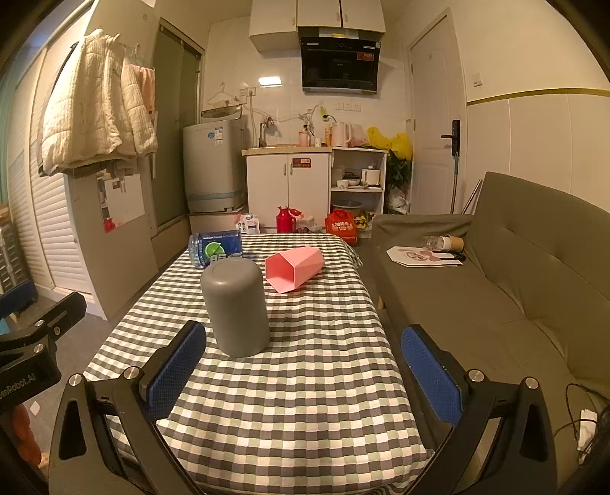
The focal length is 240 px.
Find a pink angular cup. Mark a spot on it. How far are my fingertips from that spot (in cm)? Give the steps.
Where the fingertips would meet: at (307, 320), depth ≈ 12.9 cm
Pink angular cup: at (282, 275), depth ≈ 40.5 cm
Ahead = object depth - fingertip depth = 40.5 - 12.9 = 27.6 cm
Right of the fingertips ≈ -4.0 cm
Down from the fingertips ≈ -0.1 cm
Total distance = sqrt(ahead^2 + right^2 + down^2) = sqrt(27.6^2 + (-4.0)^2 + (-0.1)^2) = 27.9 cm
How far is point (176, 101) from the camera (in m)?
1.496
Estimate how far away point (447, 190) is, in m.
1.392
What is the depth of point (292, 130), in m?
2.070
